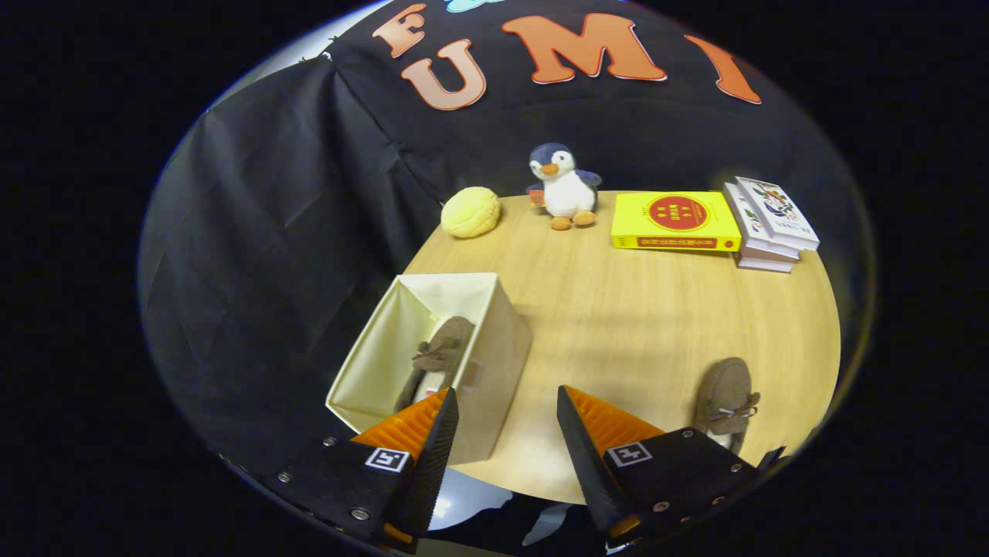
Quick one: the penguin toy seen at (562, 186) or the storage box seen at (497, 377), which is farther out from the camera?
penguin toy

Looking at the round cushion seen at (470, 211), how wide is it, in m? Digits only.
0.159

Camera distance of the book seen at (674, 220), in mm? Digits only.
404

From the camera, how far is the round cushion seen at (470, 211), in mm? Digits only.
616

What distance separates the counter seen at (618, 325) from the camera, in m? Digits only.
0.379

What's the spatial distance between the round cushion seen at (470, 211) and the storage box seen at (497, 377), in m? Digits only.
0.479

